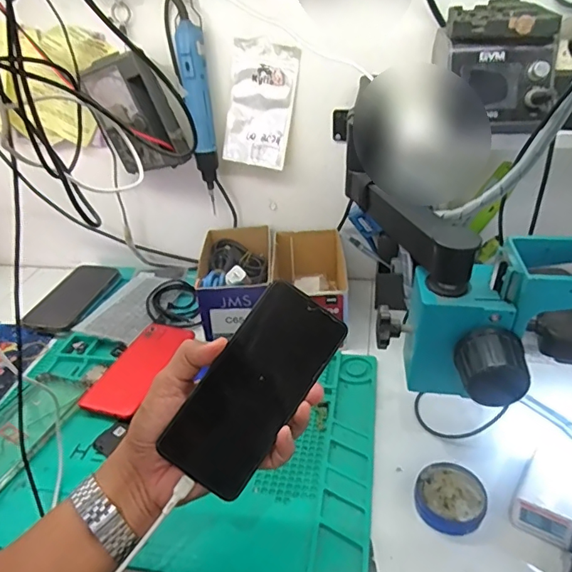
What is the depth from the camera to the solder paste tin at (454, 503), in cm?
46.4
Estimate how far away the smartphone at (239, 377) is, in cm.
38.1
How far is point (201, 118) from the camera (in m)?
0.67
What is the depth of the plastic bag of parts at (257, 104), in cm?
69.1
